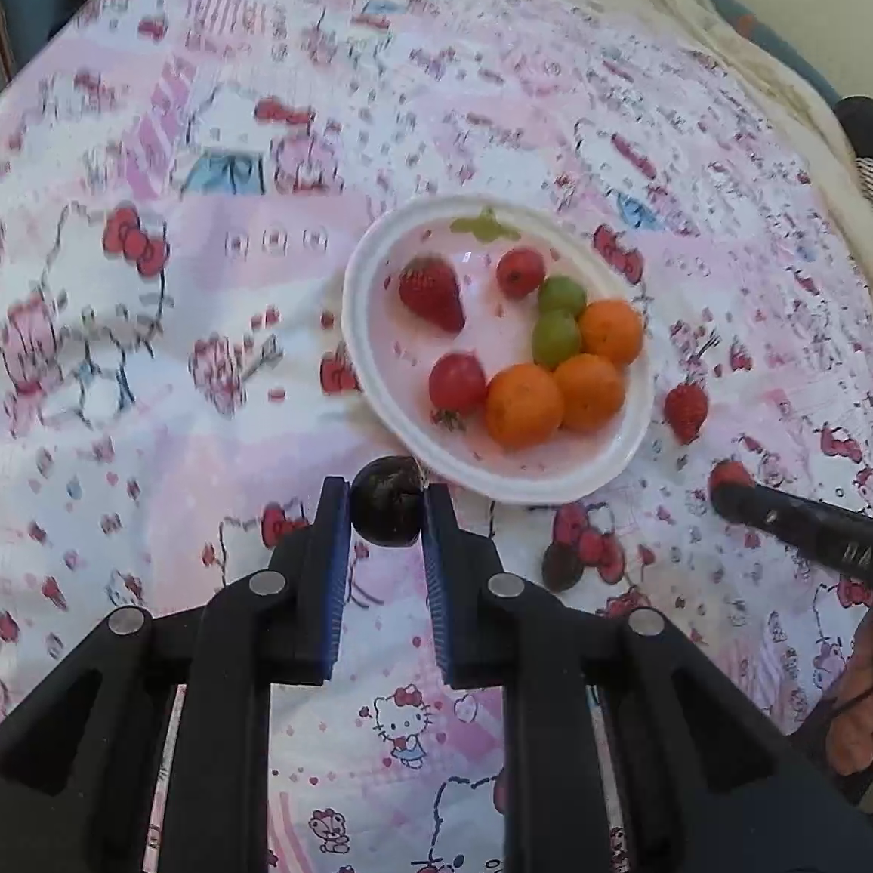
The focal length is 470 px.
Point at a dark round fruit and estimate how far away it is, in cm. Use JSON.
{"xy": [387, 504], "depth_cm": 10.9}
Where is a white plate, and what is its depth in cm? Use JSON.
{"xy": [362, 347], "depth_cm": 22.6}
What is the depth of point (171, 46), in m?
0.279
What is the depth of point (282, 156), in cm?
26.1
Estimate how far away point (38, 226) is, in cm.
20.1
